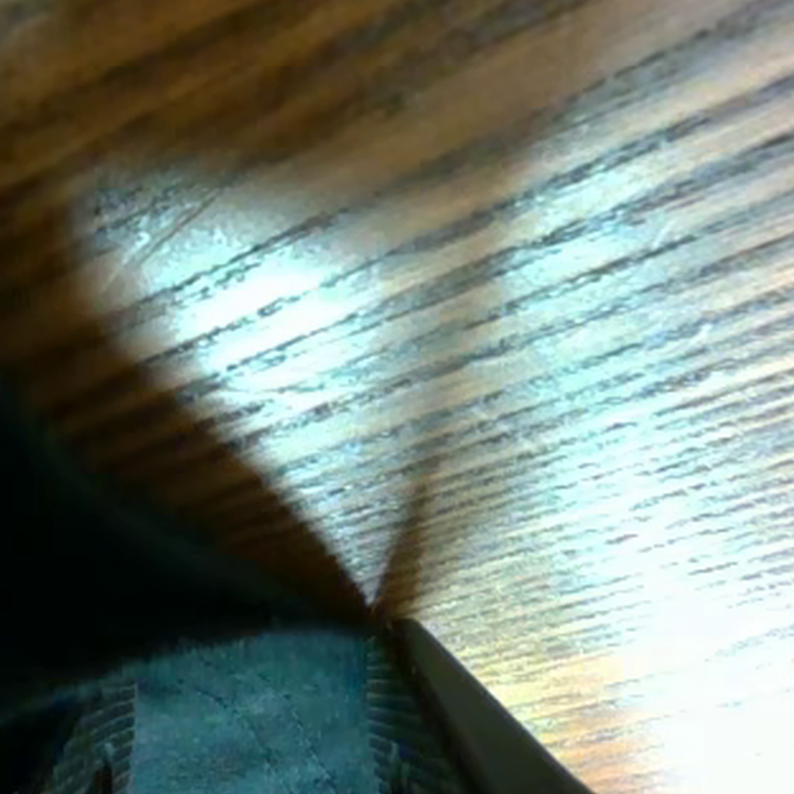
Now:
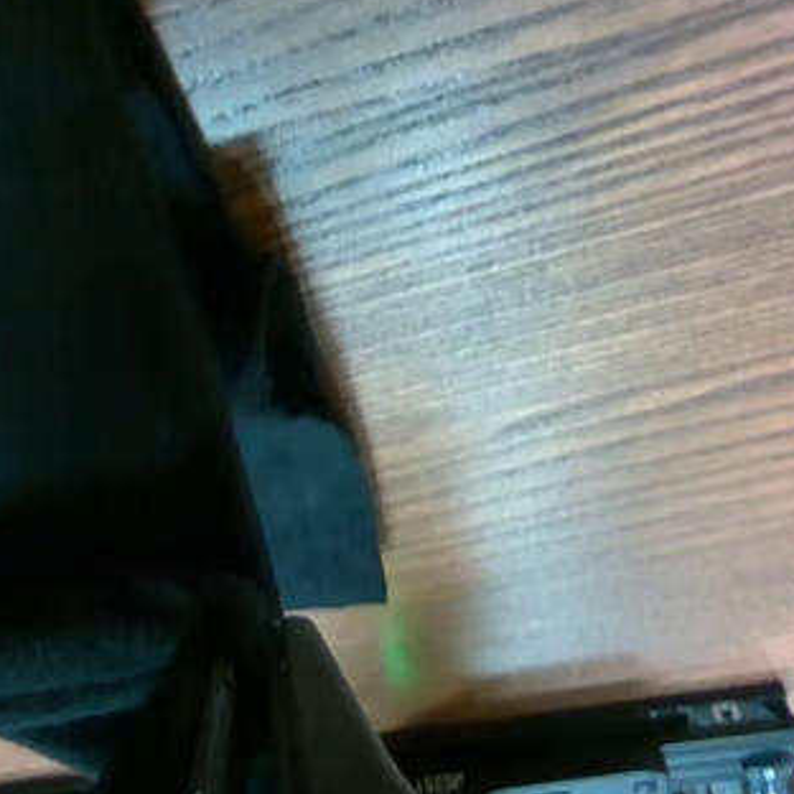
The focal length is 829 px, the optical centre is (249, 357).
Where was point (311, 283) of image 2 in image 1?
[274, 459]
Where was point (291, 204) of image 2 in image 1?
[173, 301]
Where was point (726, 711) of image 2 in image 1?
out of view
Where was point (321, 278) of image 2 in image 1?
[295, 446]
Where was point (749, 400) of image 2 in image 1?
out of view
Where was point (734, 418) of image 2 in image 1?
out of view
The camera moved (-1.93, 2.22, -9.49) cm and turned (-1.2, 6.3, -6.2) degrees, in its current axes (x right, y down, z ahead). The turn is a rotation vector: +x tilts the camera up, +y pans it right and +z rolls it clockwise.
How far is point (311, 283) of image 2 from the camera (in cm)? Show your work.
Same point in image 1: (274, 459)
Lens distortion: small
Corrected for the turn = (274, 459) rotated by (1.2, -6.3, 6.2) degrees = (173, 439)
Parallax in y = 439 − 283 = 156 px
Pixels from centre = 439 − 357 = 82 px
Depth = (focal length × move down − pixels from centre × move ahead) / parallax = (829 × 2.22 − 82 × (-9.49)) / 156 = (1840.38 − (-778.18)) / 156 = 2618.56 / 156 = 16.8 cm
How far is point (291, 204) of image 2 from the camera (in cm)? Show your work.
Same point in image 1: (173, 301)
Lens distortion: small
Corrected for the turn = (173, 301) rotated by (1.2, -6.3, 6.2) degrees = (87, 269)
Parallax in x = 87 − 291 = -204 px
Pixels from centre = 87 − 249 = -162 px
Depth = (focal length × move right − pixels from centre × move ahead) / parallax = (829 × (-1.93) − (-162) × (-9.49)) / (-204) = (-1599.97 − 1537.38) / (-204) = -3137.35 / (-204) = 15.4 cm
